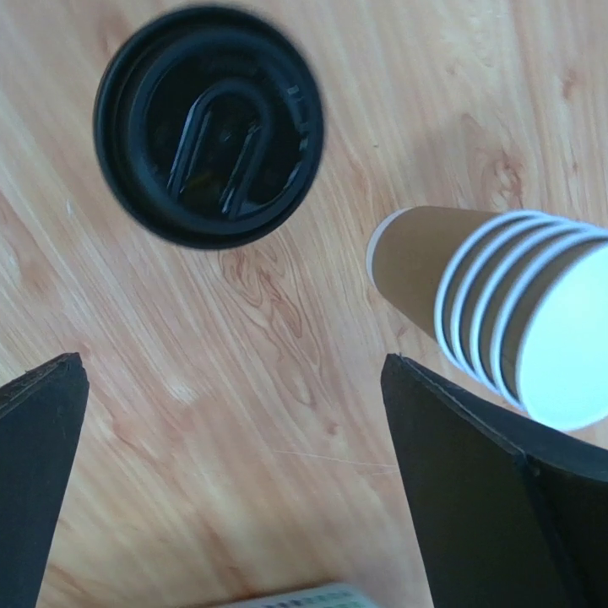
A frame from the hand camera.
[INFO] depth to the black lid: 18.5 centimetres
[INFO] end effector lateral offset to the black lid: 0.9 centimetres left
